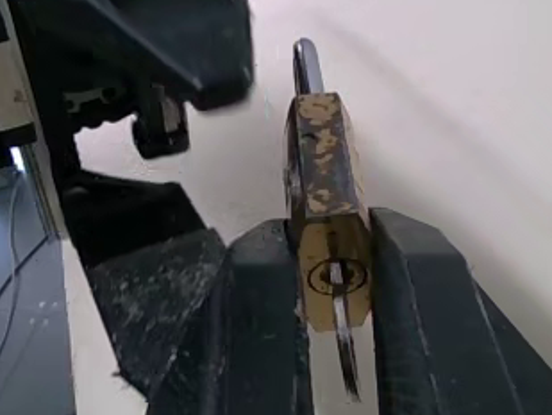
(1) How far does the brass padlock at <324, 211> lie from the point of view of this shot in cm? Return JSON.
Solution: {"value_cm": 9.1}
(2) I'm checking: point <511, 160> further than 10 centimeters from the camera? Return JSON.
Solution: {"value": true}
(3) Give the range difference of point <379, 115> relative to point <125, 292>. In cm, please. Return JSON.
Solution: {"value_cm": 14.8}
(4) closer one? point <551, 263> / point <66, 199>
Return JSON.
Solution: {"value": "point <66, 199>"}
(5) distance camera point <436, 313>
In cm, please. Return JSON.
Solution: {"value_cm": 7.1}
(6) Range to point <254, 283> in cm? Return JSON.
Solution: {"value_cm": 7.8}
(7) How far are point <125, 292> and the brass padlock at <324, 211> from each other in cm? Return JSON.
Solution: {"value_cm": 6.1}
